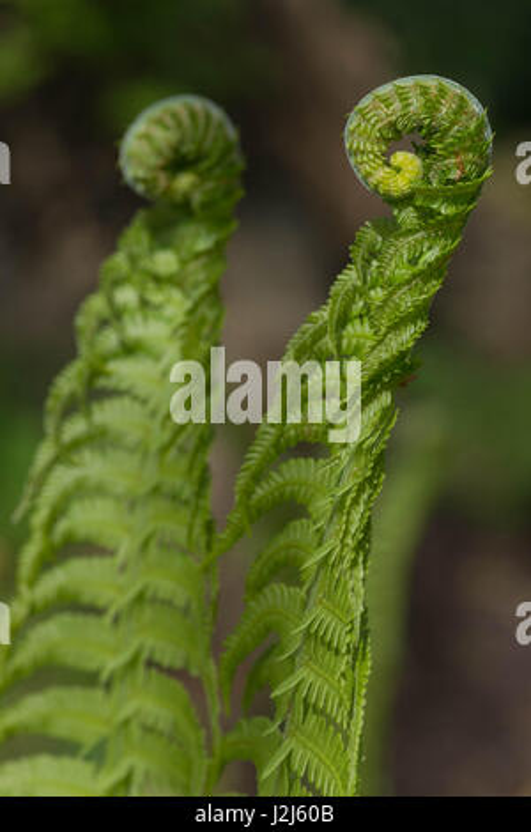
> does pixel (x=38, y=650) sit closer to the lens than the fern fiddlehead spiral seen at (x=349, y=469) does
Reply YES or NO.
NO.
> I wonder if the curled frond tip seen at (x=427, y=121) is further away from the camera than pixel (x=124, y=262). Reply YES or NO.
NO.
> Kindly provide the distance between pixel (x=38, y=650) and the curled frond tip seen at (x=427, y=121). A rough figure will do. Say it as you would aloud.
Twenty-four centimetres.
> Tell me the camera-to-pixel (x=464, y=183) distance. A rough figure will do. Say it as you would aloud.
Thirty-nine centimetres.
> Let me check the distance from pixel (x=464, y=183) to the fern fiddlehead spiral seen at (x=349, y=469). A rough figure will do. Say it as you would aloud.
Eight centimetres.
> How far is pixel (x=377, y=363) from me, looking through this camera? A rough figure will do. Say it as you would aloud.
Forty centimetres.
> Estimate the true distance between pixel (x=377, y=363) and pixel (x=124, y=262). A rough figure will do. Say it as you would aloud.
Seventeen centimetres.
